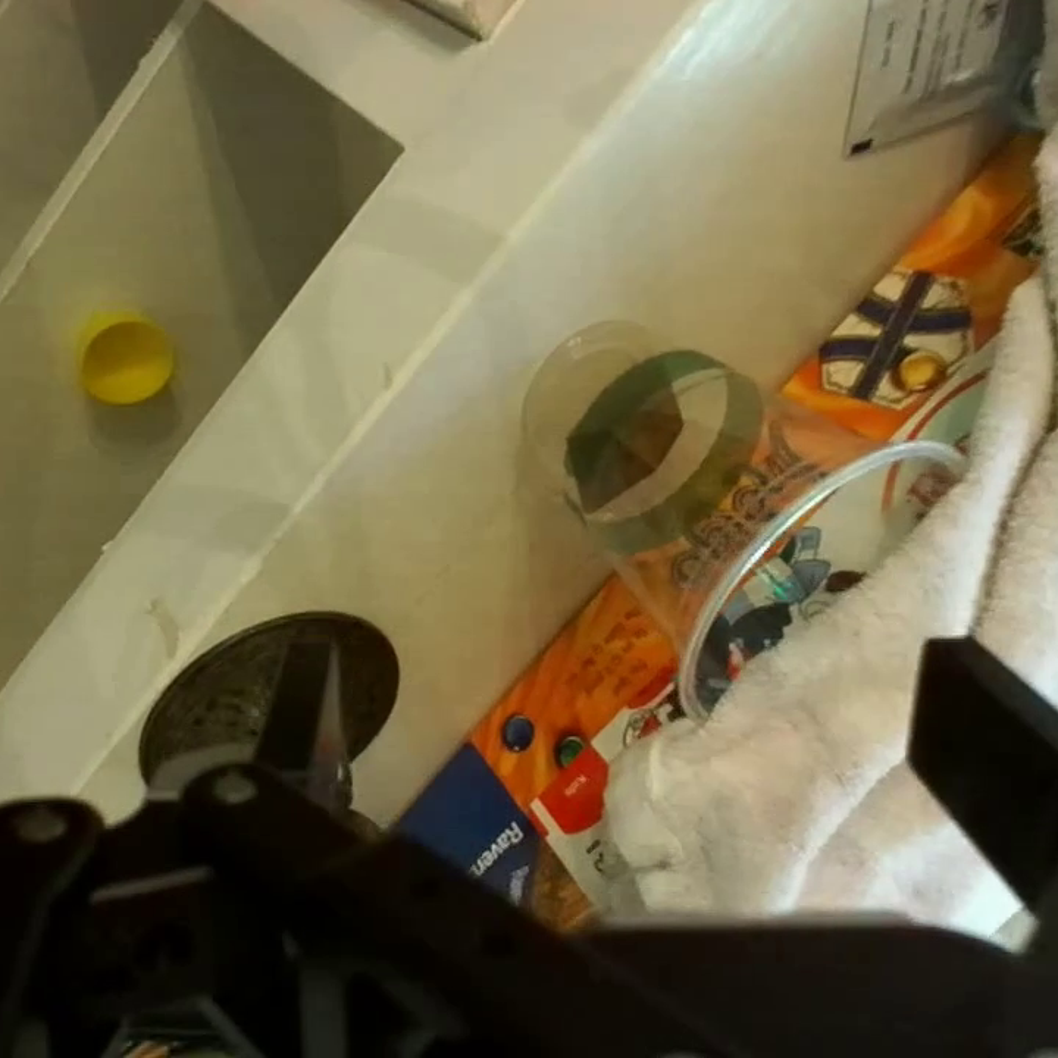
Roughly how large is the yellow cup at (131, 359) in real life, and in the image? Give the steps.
Physical size ≈ 5.8 cm
Edges: (77, 359), (174, 359)
Size in pixels = 174 − 77 = 97 px
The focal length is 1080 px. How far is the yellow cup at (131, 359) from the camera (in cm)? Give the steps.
Distance from the camera = focal length × physical size ÷ size in pixels = 1080 × 5.8 ÷ 97 = 64.6 cm
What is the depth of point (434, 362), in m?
0.309
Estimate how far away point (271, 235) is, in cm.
68.5
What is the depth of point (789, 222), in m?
0.348
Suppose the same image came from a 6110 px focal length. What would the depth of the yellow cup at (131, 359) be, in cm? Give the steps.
Distance from the camera = focal length × physical size ÷ size in pixels = 6110 × 5.8 ÷ 97 = 365.3 cm
